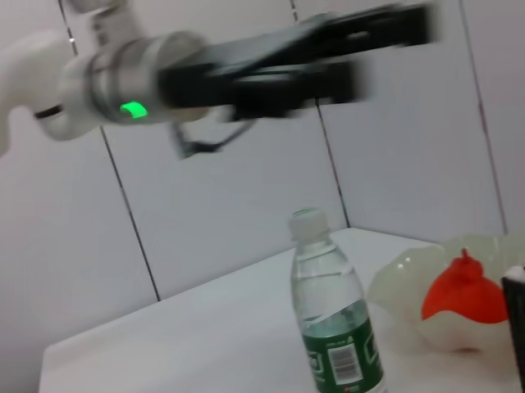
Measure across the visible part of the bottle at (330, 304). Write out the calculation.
Actual size ≈ 5.7 cm
Endpoints: (295, 313), (363, 296)
Apparent size = √((363 − 295)² + (313 − 296)²) = 70 px
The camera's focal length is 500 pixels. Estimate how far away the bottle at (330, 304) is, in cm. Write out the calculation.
Depth = focal length × actual size / apparent size = 500 × 5.7 / 70 = 40.7 cm
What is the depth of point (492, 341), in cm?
43.0
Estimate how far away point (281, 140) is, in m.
0.964
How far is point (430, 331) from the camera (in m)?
0.453
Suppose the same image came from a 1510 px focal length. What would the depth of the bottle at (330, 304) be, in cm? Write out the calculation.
Depth = focal length × actual size / apparent size = 1510 × 5.7 / 70 = 123.0 cm
